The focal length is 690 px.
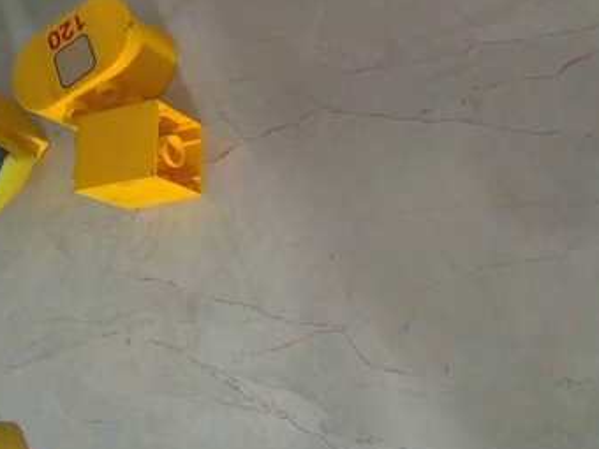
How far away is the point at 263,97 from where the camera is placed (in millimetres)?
284

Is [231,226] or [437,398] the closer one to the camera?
[437,398]

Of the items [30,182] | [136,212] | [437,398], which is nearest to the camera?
[437,398]

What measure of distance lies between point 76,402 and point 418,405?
5.75 inches

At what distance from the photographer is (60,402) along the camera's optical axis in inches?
11.80

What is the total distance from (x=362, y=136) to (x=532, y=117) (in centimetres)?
6.4

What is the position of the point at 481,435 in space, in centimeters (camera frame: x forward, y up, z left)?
(22.1, -6.8, -5.9)

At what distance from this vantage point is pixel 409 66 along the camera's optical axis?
25.7 centimetres

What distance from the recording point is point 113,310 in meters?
0.296

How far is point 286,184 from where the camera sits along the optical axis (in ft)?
0.890

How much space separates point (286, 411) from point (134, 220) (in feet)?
0.347

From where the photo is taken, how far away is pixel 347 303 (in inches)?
9.86

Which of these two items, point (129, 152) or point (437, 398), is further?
point (129, 152)

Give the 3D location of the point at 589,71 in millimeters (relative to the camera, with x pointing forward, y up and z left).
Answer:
(227, 53, -99)

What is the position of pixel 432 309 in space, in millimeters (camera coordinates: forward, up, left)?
(236, -29, -46)

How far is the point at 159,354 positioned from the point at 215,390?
30 millimetres

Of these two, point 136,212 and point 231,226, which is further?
point 136,212

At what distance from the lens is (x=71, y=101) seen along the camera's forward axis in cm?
29.1

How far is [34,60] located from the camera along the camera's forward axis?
301 millimetres

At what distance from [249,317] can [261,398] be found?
3.0 cm

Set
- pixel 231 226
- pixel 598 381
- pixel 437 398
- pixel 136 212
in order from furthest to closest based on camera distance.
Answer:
pixel 136 212, pixel 231 226, pixel 437 398, pixel 598 381

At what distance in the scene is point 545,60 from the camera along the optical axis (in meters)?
0.234

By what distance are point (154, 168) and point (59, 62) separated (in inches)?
2.89
